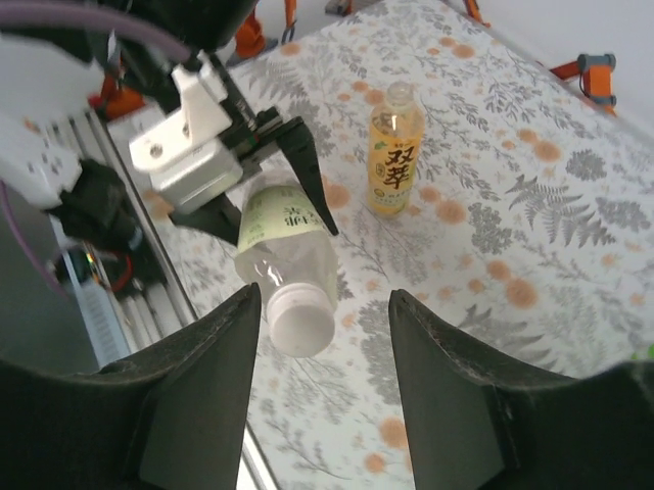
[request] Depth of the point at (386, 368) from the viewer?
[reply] It's about 19 in away.
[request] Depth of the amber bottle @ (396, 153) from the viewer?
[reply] It's about 18 in away.
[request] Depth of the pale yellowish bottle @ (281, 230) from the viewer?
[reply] It's about 9 in away.
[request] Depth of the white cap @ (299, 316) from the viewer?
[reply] It's about 7 in away.
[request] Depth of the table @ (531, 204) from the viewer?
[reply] It's about 23 in away.
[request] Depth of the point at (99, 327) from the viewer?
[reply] It's about 21 in away.
